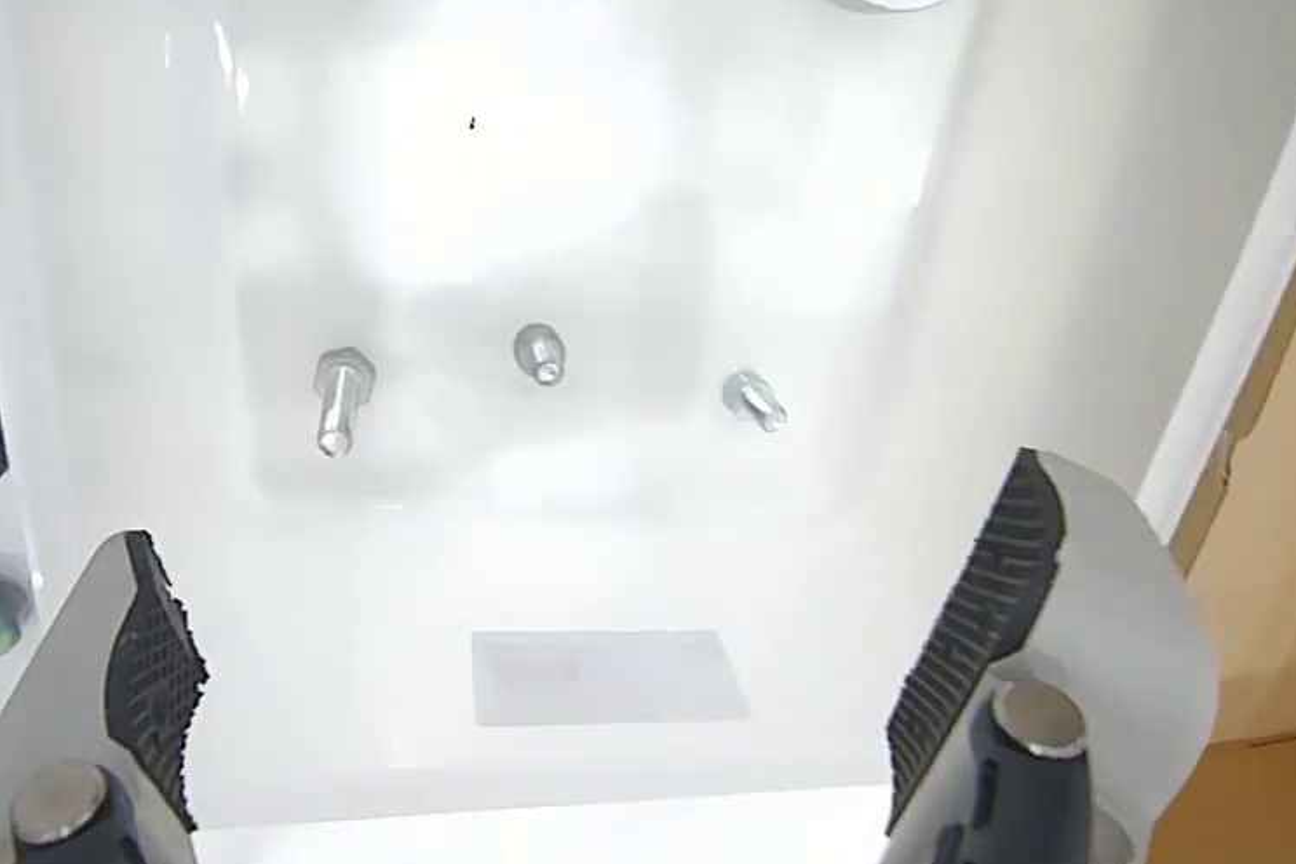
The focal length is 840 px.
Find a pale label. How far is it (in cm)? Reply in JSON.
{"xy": [598, 675], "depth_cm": 18.8}
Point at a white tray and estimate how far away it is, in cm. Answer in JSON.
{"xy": [570, 114], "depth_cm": 19.2}
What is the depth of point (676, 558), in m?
0.258
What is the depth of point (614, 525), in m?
0.248
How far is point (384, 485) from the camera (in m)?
0.230
